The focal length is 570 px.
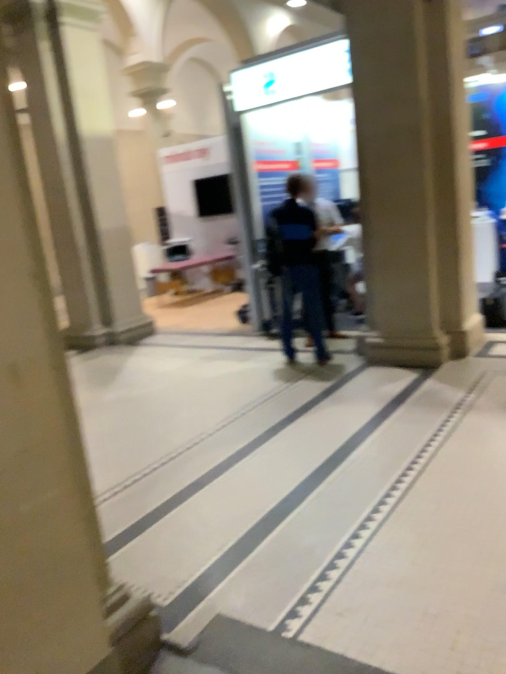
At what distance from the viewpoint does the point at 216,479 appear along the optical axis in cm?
326

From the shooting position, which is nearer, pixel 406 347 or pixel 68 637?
pixel 68 637

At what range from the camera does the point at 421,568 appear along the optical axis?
227 centimetres

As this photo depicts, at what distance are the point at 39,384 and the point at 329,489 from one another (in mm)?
1880

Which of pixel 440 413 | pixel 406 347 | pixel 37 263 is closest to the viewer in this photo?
pixel 37 263

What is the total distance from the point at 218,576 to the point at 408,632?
31.4 inches

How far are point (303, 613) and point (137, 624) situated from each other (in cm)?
60

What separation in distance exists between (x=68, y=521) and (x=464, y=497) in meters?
1.94

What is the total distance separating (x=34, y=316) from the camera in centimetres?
152

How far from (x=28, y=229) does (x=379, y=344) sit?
12.7ft

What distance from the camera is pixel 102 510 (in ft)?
9.96

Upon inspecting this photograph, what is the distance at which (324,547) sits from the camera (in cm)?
249

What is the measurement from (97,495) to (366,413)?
1.88 meters

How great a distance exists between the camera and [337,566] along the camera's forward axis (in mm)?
2354

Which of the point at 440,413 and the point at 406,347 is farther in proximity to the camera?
the point at 406,347

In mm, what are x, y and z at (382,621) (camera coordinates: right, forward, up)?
(462, 2021, -1035)

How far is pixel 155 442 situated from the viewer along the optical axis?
3.92 m

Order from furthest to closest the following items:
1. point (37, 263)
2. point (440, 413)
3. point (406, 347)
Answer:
1. point (406, 347)
2. point (440, 413)
3. point (37, 263)

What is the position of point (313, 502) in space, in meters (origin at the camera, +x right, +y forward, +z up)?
(0.31, 2.88, -0.88)

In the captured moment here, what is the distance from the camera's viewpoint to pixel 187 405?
4.63 meters

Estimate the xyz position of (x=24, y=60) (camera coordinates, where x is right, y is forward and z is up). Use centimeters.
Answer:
(-67, 168, 79)

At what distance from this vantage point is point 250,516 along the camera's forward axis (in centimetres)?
283

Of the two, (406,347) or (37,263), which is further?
(406,347)
